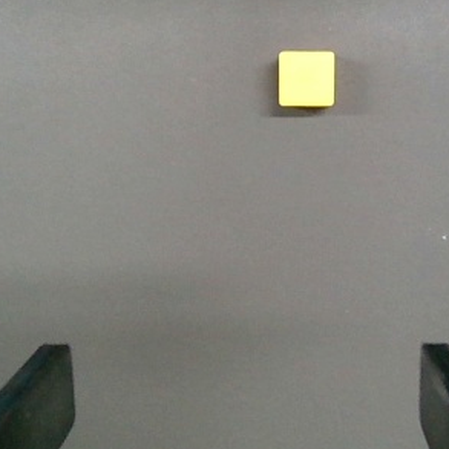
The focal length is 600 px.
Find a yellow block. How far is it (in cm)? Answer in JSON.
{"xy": [305, 69], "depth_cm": 54.3}
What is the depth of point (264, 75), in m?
0.593
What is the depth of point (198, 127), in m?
0.602
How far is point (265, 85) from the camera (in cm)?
59.4
